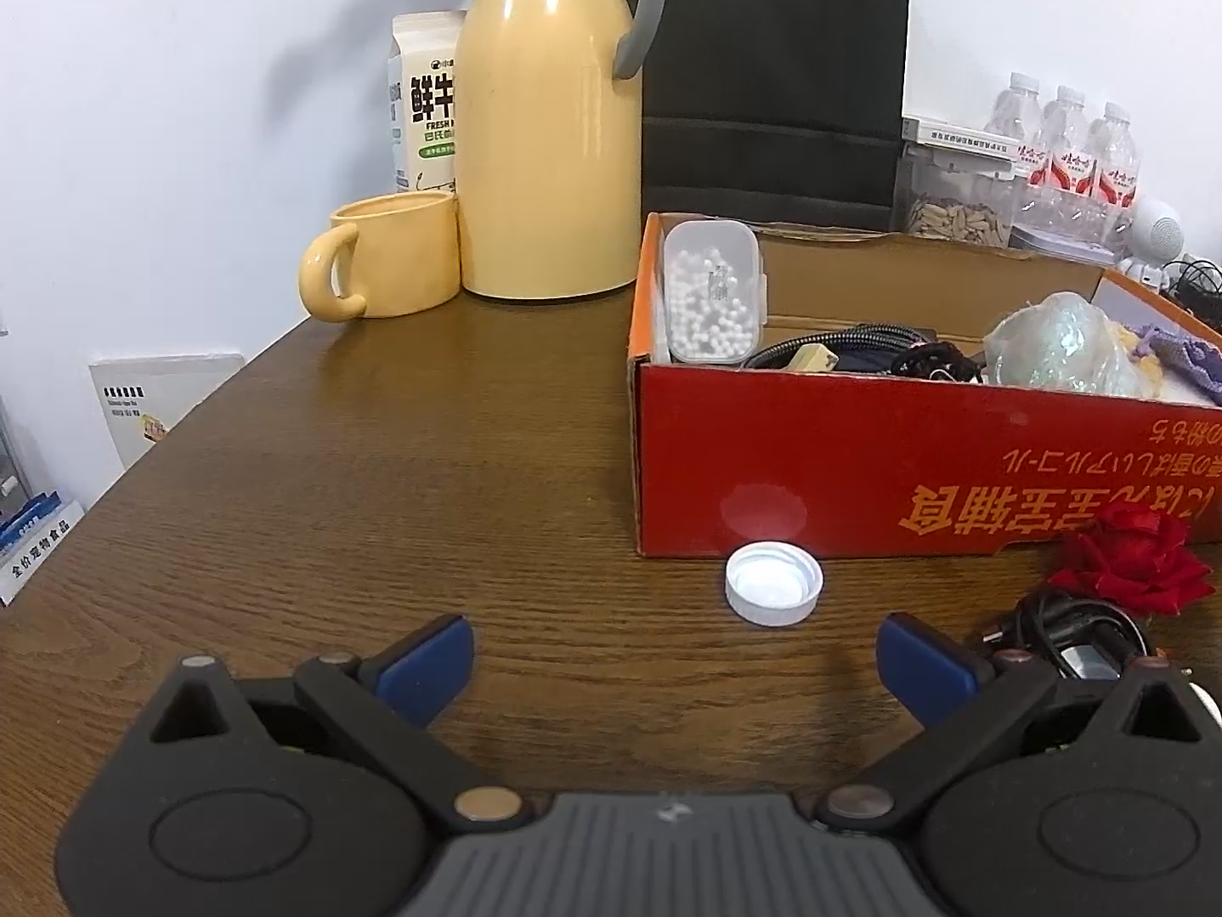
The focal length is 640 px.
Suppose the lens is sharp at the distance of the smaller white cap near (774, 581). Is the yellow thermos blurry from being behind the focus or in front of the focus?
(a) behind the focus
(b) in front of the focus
a
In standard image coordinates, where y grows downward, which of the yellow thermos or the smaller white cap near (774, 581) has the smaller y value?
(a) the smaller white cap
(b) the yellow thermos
b
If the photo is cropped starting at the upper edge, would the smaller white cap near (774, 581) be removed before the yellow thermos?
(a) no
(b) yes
a
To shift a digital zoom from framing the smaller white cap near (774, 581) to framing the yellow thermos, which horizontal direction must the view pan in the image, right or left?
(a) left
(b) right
a
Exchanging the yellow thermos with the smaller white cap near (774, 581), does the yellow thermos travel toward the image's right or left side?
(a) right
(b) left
a
